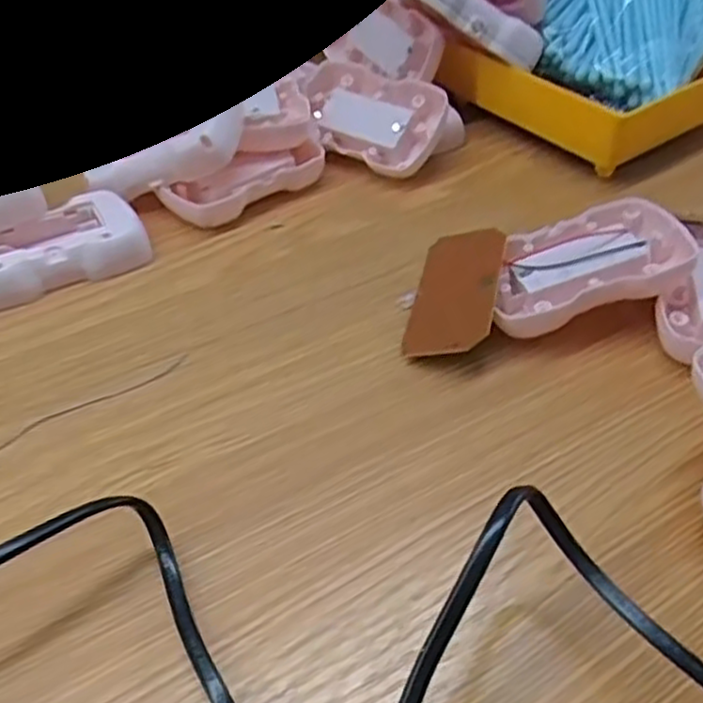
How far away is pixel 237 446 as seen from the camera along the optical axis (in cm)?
27.9

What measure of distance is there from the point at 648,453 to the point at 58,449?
0.714 feet

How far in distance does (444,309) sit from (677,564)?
13.0 centimetres

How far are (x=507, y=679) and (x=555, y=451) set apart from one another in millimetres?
91

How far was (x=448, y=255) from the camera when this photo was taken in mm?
338

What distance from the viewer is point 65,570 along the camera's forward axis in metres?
0.24

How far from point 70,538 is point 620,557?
181mm

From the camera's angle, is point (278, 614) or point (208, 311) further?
point (208, 311)

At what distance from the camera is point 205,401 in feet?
0.96

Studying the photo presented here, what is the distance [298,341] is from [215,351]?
35mm

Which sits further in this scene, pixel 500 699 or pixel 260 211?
pixel 260 211

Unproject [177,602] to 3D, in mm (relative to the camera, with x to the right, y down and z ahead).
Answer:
(-53, 76, 225)

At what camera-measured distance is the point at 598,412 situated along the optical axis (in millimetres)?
291

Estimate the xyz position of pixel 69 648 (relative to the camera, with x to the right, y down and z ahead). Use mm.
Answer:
(-83, 87, 219)

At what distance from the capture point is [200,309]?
1.093 ft

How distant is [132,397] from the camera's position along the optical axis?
0.962 ft

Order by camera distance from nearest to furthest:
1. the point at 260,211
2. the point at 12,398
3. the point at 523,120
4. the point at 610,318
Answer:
the point at 12,398, the point at 610,318, the point at 260,211, the point at 523,120

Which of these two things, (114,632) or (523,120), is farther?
(523,120)

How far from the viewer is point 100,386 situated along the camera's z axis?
0.30 meters

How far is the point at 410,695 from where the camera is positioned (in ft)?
0.58

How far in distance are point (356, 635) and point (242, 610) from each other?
0.118 feet

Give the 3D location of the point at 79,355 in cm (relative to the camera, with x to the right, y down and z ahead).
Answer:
(-11.4, 0.2, 31.2)

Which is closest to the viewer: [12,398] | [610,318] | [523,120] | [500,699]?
[500,699]
